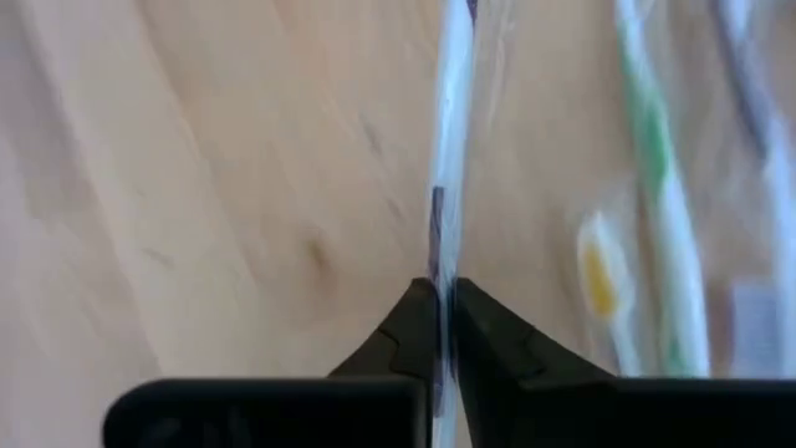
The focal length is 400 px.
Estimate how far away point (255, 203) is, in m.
0.144
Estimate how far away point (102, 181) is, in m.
0.153
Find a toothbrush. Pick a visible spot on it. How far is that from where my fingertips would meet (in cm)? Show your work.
Where the fingertips would meet: at (438, 294), depth ~ 10.9 cm
Toothbrush: at (606, 280), depth ~ 12.7 cm
Ahead = object depth - fingertip depth = 12.7 - 10.9 = 1.8 cm
Right of the fingertips ~ 5.5 cm
Down from the fingertips ~ -0.1 cm
Distance = sqrt(ahead**2 + right**2 + down**2) = sqrt(1.8**2 + 5.5**2 + (-0.1)**2) = 5.8 cm
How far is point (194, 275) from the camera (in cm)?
14.6
